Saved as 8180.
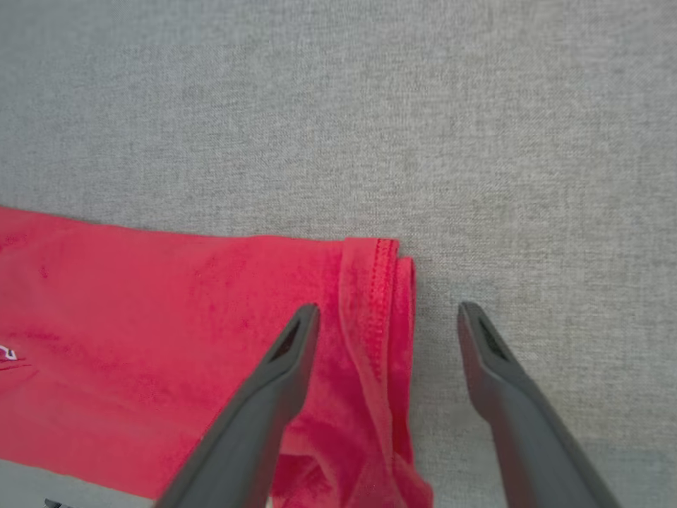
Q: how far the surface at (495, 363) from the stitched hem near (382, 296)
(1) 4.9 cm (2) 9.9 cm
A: 1
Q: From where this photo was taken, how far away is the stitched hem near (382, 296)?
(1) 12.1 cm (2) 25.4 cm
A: 1
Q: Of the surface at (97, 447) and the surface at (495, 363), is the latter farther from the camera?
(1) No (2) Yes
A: 1
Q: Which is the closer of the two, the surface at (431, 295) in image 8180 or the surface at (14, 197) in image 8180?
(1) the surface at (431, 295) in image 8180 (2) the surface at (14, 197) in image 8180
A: 1
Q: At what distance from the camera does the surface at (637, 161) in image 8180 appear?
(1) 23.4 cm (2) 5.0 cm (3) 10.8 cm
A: 3
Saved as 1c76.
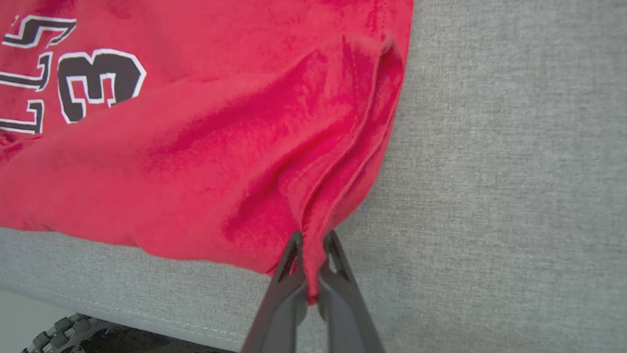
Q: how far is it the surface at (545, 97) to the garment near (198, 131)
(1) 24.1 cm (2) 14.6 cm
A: 2
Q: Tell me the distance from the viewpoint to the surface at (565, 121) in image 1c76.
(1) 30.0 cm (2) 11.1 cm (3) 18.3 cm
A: 2
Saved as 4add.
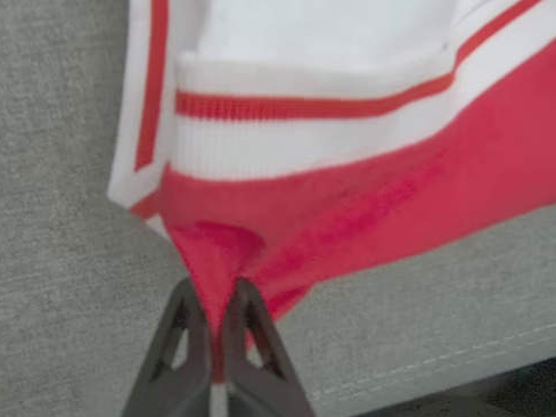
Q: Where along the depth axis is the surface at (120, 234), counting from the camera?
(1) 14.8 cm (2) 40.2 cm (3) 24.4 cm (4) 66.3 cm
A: 1
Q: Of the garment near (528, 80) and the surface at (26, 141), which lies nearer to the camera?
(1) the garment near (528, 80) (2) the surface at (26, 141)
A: 2
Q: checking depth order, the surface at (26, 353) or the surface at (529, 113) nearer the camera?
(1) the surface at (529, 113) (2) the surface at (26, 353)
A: 2
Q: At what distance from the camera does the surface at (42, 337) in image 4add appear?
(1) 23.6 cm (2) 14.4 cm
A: 2
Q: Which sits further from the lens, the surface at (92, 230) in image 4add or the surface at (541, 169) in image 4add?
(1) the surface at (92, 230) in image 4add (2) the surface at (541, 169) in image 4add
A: 2
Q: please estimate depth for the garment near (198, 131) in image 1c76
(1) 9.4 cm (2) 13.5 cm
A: 2
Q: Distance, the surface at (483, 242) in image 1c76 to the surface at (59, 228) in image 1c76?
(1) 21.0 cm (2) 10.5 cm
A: 1
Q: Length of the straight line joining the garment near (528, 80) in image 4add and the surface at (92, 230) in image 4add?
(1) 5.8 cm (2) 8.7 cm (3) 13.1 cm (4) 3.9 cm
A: 3
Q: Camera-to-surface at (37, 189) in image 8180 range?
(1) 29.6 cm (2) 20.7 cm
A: 2
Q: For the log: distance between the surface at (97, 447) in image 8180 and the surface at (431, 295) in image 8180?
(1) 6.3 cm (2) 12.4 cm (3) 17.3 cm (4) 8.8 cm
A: 3
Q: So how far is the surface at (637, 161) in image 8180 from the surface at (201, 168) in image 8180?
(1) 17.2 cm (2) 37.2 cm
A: 1
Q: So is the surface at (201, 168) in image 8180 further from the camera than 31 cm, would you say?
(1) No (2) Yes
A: 1
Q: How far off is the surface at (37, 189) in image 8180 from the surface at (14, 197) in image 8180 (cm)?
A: 2.0 cm
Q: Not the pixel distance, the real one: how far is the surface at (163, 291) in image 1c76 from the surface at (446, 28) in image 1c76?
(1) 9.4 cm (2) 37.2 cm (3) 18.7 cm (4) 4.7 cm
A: 3
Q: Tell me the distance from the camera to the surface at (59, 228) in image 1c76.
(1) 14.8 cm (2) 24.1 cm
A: 1
